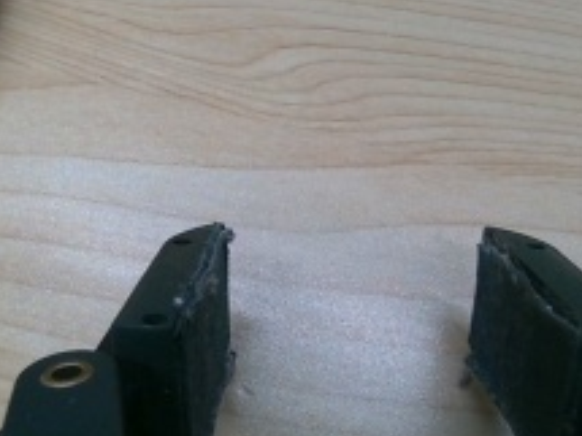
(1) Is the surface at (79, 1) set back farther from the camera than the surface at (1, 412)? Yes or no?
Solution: Yes.
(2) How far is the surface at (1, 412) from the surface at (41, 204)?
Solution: 44mm.
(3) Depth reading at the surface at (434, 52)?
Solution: 150mm.
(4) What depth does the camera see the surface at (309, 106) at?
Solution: 140mm.
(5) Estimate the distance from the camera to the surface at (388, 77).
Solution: 145mm.
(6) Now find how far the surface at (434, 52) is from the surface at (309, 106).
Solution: 37mm.
